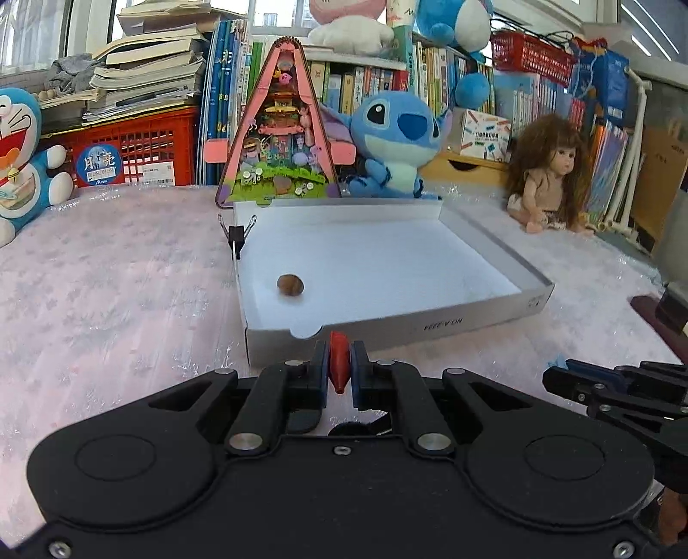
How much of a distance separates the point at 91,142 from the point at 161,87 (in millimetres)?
168

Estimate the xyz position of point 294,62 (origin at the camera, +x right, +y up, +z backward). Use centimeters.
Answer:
(-6.3, 27.6, -35.7)

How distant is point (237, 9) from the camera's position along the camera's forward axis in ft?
1.912

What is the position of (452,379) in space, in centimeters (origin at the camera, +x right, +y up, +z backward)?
(3.3, -3.2, -8.8)

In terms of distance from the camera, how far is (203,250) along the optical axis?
0.324m

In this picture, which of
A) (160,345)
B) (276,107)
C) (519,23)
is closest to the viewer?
(160,345)

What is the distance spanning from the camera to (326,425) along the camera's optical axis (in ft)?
0.583

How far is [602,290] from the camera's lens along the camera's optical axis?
0.361 metres

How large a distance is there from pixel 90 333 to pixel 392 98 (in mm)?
470

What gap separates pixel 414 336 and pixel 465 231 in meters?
0.238

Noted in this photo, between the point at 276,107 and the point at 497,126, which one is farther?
the point at 497,126

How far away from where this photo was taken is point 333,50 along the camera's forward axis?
476 millimetres

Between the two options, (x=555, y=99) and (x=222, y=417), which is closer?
(x=222, y=417)

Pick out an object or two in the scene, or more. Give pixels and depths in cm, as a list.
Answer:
- nut [290, 285]: 27.0 cm
- box [472, 320]: 25.2 cm

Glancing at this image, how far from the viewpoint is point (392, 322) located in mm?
223

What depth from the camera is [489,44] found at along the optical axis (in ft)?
1.965

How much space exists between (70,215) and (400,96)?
1.785ft

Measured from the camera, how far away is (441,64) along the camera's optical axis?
0.534 m
